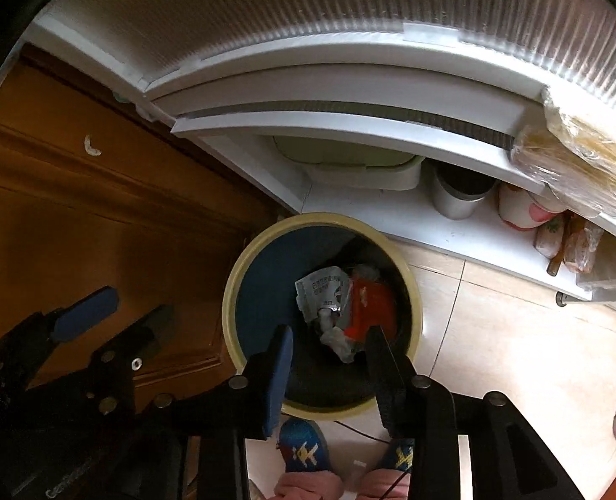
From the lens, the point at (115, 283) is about 0.236 metres away.
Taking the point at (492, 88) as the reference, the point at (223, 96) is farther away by 0.071 metres.
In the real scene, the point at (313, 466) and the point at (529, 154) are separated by 0.601 metres, point to point.
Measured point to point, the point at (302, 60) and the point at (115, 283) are 0.283 metres apart.
